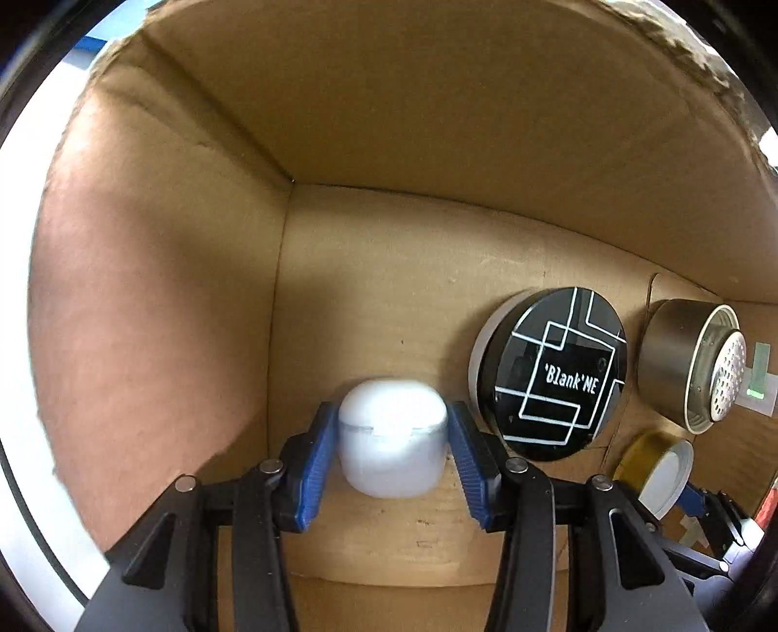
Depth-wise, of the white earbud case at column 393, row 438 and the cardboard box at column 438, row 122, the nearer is the cardboard box.
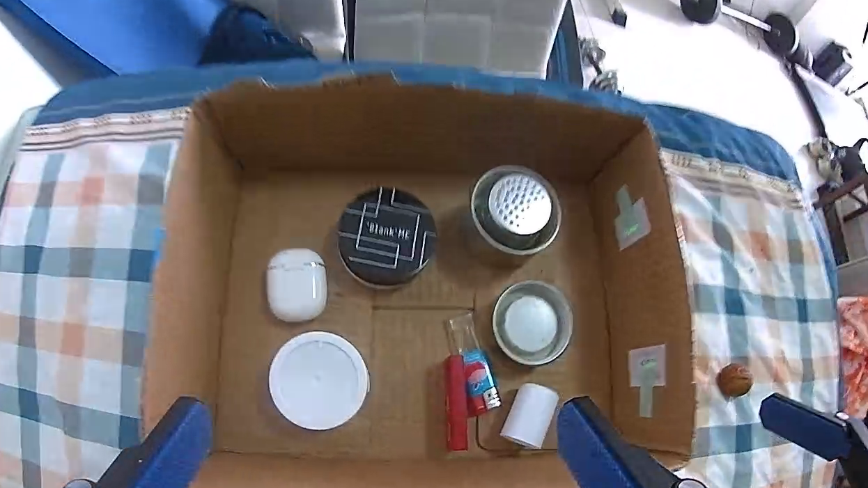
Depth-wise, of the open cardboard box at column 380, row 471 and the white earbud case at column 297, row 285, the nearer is the open cardboard box.
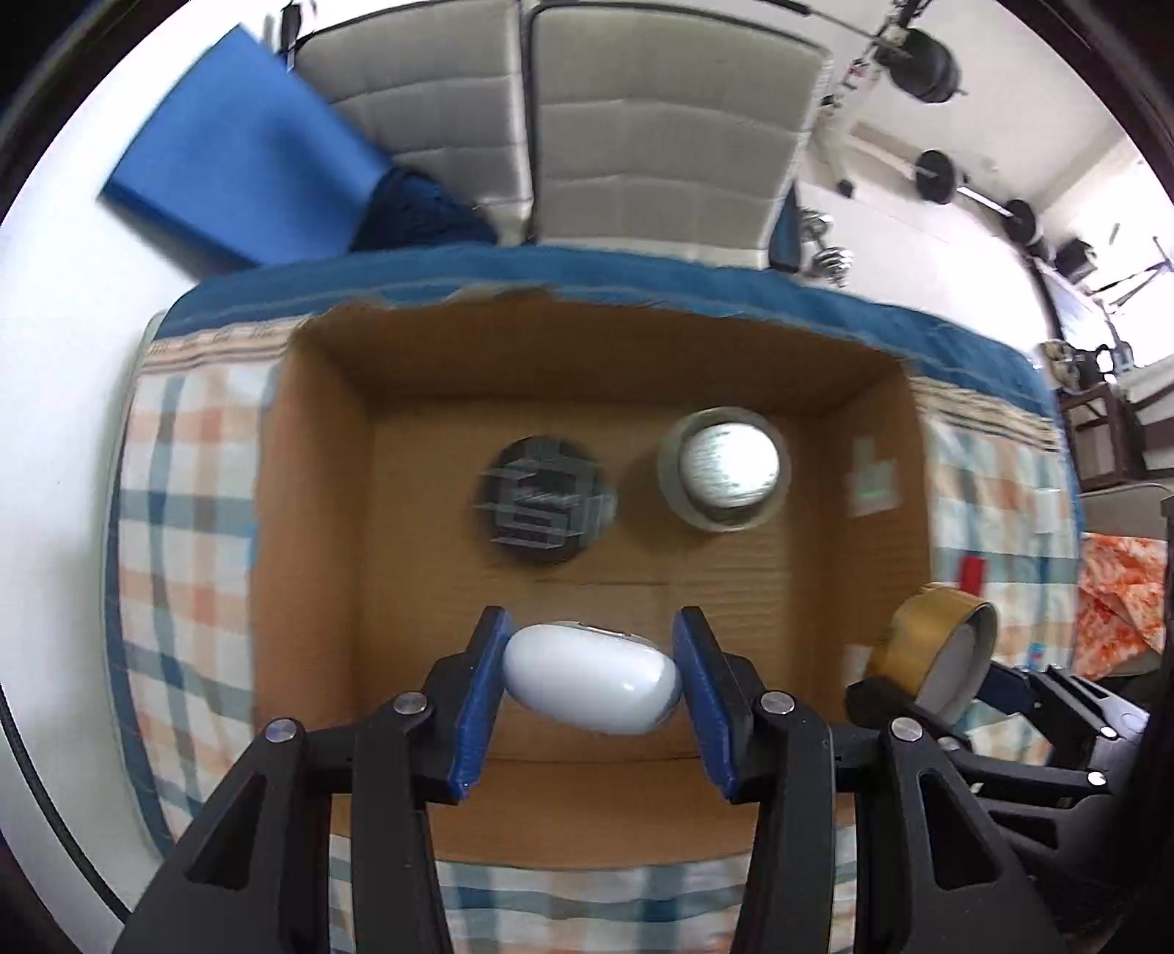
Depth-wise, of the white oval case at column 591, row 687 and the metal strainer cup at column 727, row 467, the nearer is the white oval case.
